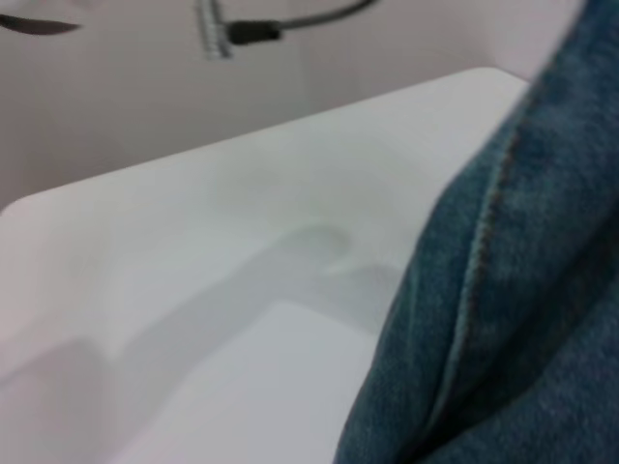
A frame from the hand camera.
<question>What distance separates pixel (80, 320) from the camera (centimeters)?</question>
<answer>I'd estimate 43.1 cm.</answer>
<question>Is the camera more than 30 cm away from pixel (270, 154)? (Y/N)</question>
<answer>Y.</answer>
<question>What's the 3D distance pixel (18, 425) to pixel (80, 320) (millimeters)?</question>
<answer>Approximately 93 mm.</answer>
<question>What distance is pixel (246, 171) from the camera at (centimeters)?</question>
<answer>The depth is 58.9 cm.</answer>
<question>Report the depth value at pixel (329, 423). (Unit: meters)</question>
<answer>0.315 m from the camera.</answer>
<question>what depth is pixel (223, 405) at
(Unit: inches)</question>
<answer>Looks like 13.3 in.</answer>
